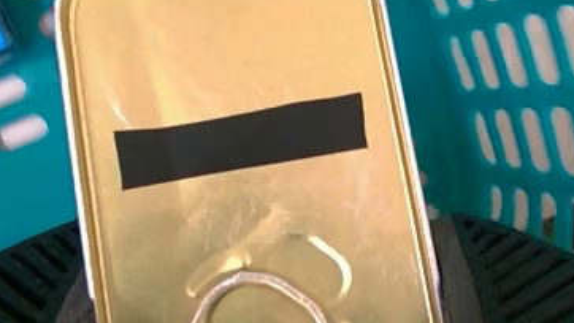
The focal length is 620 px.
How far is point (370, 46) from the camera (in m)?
0.112
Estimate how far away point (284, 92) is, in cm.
10.9
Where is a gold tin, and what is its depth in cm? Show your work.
Location: (251, 201)
Edges: (81, 234), (417, 181)
Size in pixels = sqrt((417 - 81)**2 + (234 - 181)**2) = 340 px
Physical size ~ 5.8 cm
Distance from the camera = focal length * physical size / size in pixels = 620 * 5.8 / 340 = 10.6 cm
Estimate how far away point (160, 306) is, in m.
0.101
